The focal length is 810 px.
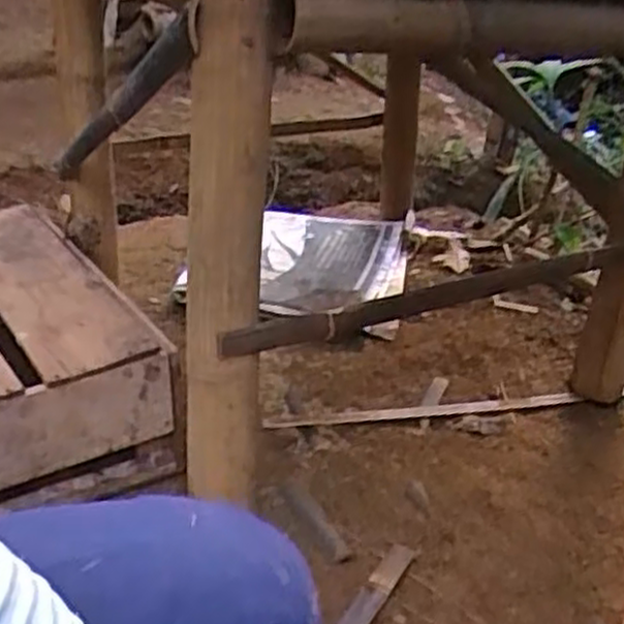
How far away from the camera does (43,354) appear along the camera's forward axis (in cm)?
102.0

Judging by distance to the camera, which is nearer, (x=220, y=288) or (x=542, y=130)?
(x=220, y=288)

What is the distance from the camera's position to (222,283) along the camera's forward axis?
872mm

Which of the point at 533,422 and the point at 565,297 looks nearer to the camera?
the point at 533,422

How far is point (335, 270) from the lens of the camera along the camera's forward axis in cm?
168.5

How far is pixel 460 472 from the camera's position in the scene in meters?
1.137

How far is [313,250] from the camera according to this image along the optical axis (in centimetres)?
169.2

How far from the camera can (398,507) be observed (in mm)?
1088

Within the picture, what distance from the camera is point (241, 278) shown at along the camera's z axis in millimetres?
859

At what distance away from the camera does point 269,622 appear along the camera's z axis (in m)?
0.413

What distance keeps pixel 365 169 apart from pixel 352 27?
1.553m

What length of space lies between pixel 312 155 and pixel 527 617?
161.0 centimetres

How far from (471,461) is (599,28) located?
2.005 ft

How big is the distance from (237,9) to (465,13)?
271 mm

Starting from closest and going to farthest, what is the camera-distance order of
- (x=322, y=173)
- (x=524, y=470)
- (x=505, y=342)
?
(x=524, y=470)
(x=505, y=342)
(x=322, y=173)

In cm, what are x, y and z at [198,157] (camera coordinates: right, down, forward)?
(-11.5, -15.7, 83.1)

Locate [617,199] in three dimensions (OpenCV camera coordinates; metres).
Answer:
(0.432, -0.159, 1.125)

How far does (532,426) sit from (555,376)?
0.519 feet

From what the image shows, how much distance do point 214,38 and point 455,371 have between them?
0.798m

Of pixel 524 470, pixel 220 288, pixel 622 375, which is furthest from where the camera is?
pixel 622 375

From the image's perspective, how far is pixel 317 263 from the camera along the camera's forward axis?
1672mm

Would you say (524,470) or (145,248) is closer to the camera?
(524,470)

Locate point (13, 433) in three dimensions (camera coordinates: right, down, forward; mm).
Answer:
(-345, 141, 973)
